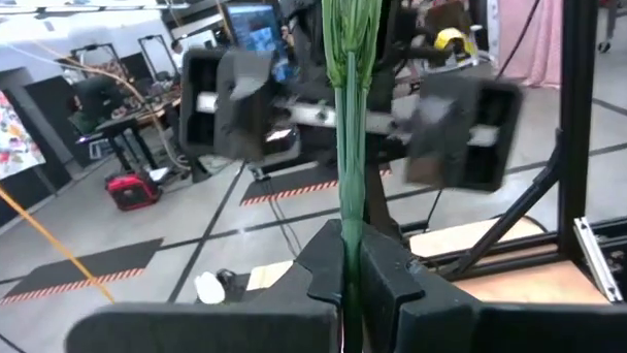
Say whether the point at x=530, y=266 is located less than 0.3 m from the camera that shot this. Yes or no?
No
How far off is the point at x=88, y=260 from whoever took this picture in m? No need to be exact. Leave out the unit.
3.4
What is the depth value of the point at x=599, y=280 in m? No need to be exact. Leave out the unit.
0.6
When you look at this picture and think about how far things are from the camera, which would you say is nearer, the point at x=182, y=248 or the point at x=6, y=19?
point at x=182, y=248
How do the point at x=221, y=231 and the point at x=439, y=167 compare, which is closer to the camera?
point at x=439, y=167
